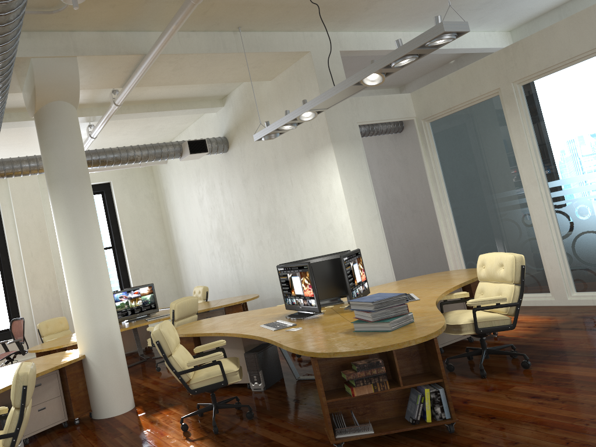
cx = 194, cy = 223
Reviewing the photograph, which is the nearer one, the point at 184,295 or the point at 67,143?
the point at 67,143

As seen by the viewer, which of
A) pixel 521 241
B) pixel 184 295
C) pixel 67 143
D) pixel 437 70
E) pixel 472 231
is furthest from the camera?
pixel 184 295

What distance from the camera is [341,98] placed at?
18.0ft

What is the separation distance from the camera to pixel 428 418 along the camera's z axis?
3575 millimetres

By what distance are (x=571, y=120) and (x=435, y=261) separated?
596cm

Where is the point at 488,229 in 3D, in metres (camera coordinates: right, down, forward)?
(4.22, 0.09, 7.42)

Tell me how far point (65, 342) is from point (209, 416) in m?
3.32

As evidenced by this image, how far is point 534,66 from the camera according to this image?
644cm

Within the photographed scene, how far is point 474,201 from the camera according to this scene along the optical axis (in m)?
7.55

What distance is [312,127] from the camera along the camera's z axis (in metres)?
7.67

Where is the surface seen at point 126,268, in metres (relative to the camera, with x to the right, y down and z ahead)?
(-1.76, 1.15, 13.19)

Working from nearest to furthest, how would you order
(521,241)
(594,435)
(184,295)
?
(594,435)
(521,241)
(184,295)

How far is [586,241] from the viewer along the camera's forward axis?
20.7ft

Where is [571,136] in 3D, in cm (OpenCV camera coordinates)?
(457, -106, 627)

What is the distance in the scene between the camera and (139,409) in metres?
5.91

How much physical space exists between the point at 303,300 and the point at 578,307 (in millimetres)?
3779

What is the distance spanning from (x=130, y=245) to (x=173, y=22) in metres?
8.23

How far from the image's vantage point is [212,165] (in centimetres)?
1065

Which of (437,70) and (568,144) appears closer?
(568,144)

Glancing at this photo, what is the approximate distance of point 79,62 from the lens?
20.3 feet

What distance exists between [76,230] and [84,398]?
193 centimetres

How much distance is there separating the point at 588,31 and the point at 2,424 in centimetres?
770

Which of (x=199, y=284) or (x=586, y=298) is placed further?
(x=199, y=284)
